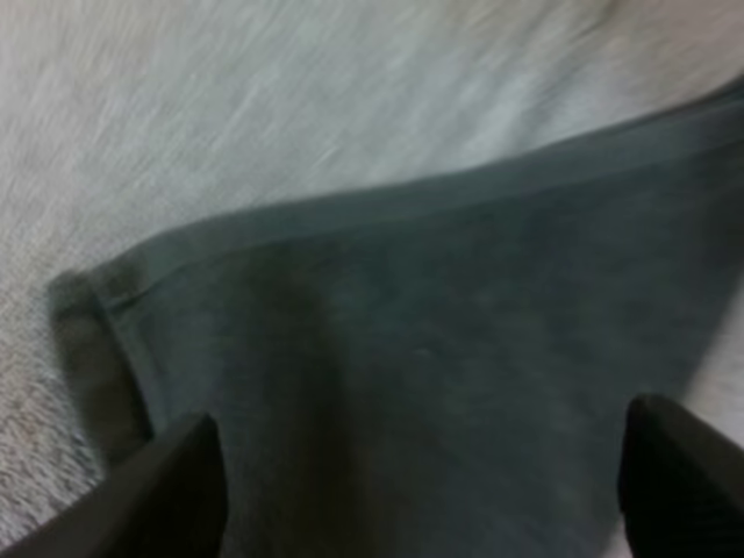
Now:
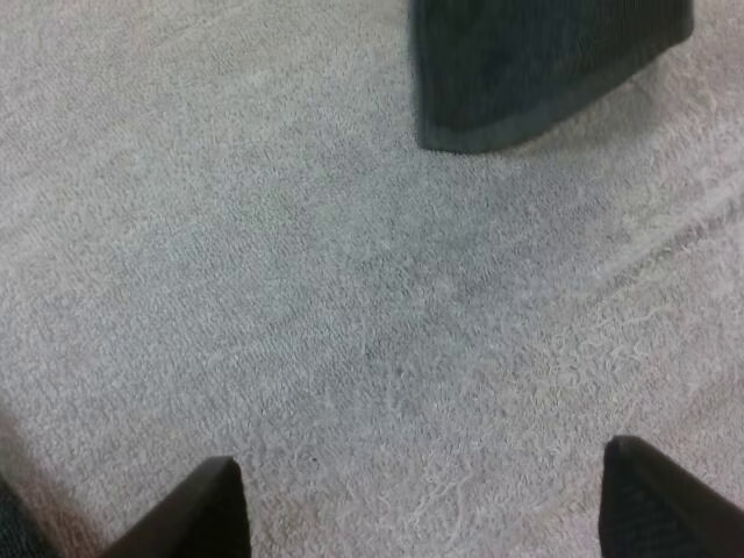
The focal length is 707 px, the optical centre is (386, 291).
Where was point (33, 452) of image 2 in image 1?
out of view
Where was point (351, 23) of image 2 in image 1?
out of view
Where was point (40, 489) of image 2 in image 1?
out of view
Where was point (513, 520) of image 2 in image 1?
out of view
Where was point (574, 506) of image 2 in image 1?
out of view
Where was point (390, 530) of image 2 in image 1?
out of view
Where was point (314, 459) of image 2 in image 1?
out of view
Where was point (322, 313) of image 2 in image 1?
out of view
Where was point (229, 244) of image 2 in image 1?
out of view
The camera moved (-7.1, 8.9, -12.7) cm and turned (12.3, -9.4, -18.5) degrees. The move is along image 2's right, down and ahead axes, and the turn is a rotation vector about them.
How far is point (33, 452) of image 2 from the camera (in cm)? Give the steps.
Match in image 1: out of view, so can't triangulate
Depth by eye ≈ 27.4 cm
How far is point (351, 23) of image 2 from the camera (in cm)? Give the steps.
Match in image 1: out of view, so can't triangulate
Depth by eye ≈ 36.0 cm
